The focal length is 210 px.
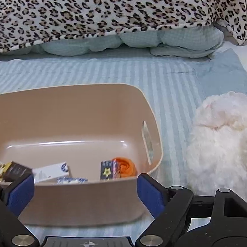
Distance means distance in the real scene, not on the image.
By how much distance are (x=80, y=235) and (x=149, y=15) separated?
633mm

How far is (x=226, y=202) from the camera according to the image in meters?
0.085

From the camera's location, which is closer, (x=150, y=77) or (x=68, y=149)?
(x=68, y=149)

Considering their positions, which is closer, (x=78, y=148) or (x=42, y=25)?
(x=78, y=148)

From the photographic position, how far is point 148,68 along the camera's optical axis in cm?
64.8

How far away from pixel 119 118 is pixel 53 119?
12.0 cm

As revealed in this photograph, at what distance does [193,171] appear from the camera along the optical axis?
0.927 feet

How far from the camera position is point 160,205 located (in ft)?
0.341

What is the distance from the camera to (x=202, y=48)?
72.1 centimetres

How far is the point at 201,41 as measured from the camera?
697 mm

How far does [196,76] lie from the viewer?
2.105 ft

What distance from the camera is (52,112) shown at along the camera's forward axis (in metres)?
0.376

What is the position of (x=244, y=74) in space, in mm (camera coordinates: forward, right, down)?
(578, 372, -145)

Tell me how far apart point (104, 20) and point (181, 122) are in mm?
417

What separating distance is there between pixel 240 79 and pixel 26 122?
0.579m

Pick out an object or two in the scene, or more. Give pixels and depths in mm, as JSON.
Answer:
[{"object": "white fluffy plush toy", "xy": [235, 144], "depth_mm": 290}, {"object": "leopard-print blanket", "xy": [90, 1], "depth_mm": 610}]

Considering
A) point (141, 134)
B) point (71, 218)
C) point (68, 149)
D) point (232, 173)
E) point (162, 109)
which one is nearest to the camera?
point (71, 218)

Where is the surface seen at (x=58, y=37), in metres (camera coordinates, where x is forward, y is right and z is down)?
(0.681, -0.216, -0.299)
